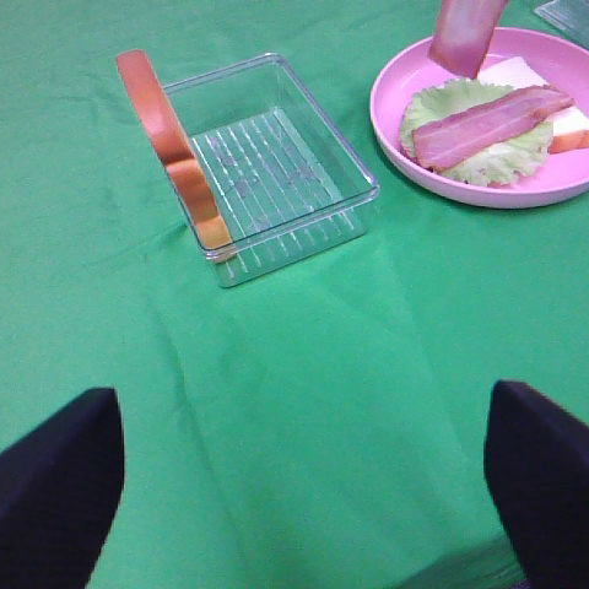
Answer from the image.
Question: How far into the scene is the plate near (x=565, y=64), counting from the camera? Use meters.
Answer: It's about 0.540 meters away.

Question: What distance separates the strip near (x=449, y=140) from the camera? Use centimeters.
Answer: It's 46.5 centimeters away.

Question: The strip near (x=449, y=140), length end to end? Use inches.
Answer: I make the strip near (x=449, y=140) about 5.2 inches.

